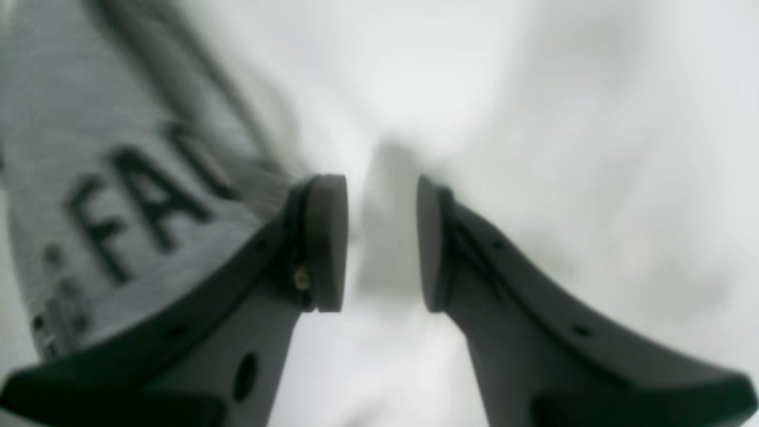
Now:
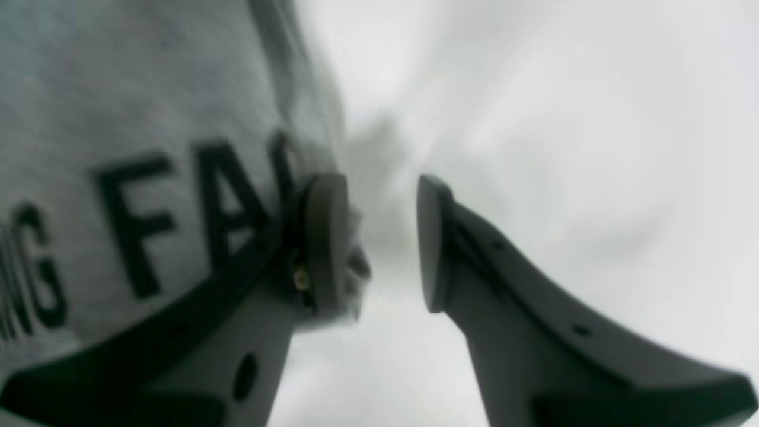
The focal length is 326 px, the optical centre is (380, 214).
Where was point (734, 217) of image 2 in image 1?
[717, 146]
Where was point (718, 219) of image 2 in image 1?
[693, 151]
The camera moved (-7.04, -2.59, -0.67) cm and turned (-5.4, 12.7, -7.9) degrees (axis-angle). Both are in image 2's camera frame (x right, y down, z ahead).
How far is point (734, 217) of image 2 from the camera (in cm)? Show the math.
Same point in image 1: (717, 146)
Lens distortion: too large to triangulate
Estimated depth ~ 16.0 cm
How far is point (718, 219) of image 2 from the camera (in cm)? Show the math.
Same point in image 1: (693, 151)
Lens distortion: small
Corrected for the turn = (693, 151) rotated by (5.4, -12.7, 7.9) degrees = (587, 164)
Parallax in x = 587 - 718 = -131 px
Pixels from centre = 587 - 380 = 207 px
Depth = (focal length * move right - pixels from centre * move ahead) / parallax = (326 * (-7.04) - 207 * (-0.67)) / (-131) = (-2295.04 - (-138.69)) / (-131) = -2156.35 / (-131) = 16.5 cm
